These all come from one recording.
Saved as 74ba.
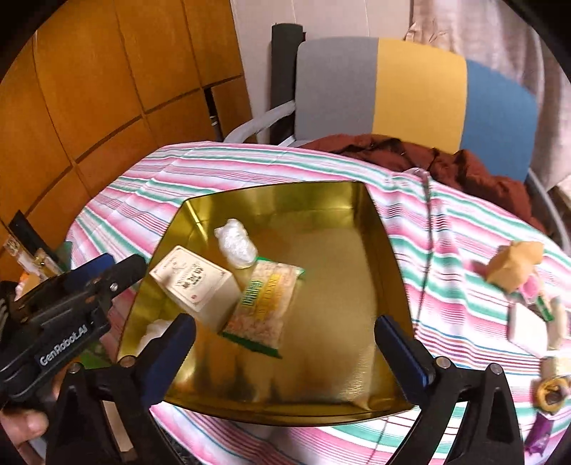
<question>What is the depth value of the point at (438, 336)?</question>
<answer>Around 181 millimetres.</answer>
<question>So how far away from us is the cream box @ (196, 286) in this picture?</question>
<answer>Around 198 millimetres.</answer>
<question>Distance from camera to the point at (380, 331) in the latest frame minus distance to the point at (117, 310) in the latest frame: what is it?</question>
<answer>Around -151 millimetres.</answer>
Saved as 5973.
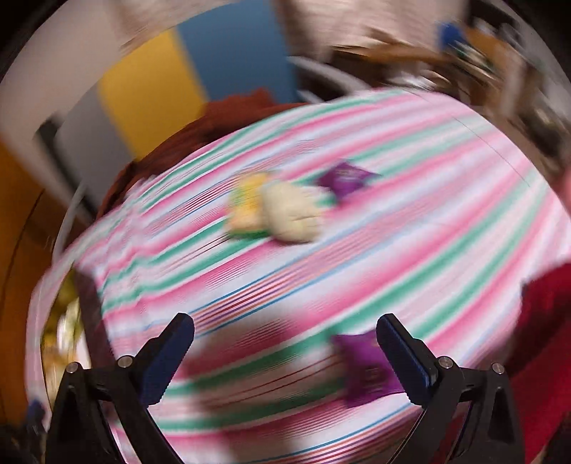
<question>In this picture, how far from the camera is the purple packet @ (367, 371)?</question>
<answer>Around 135 millimetres.</answer>
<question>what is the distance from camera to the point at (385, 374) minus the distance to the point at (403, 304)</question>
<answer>Around -48 millimetres.</answer>
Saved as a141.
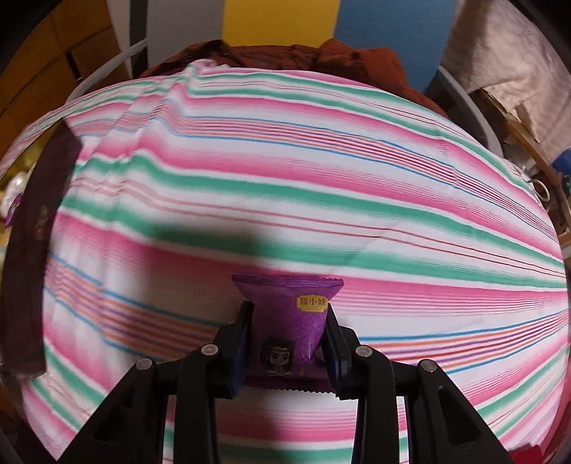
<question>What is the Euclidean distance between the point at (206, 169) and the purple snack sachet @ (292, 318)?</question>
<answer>Around 132 millimetres.</answer>
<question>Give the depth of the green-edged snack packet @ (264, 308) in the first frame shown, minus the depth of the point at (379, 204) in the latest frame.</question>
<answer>44 millimetres.</answer>
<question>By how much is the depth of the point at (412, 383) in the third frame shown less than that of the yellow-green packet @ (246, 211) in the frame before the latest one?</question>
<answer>194 millimetres.</answer>
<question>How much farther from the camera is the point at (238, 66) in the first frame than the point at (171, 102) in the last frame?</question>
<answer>839 millimetres.</answer>
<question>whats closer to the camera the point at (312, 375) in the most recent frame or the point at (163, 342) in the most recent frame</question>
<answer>The point at (312, 375) in the most recent frame.</answer>
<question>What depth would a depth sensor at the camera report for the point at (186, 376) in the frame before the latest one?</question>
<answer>Around 187 millimetres.</answer>
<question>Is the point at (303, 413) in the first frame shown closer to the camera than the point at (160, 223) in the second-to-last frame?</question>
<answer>Yes.</answer>
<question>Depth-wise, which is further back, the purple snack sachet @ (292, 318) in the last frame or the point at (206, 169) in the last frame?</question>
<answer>The point at (206, 169) in the last frame.</answer>
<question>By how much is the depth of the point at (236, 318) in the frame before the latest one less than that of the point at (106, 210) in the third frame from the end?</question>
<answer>258 millimetres.</answer>
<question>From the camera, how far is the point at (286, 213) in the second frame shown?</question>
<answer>Around 210 millimetres.</answer>
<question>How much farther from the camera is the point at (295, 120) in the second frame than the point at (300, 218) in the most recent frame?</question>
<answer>188 millimetres.</answer>
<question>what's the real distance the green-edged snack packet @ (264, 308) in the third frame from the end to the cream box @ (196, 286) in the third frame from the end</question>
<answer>Around 69 millimetres.</answer>
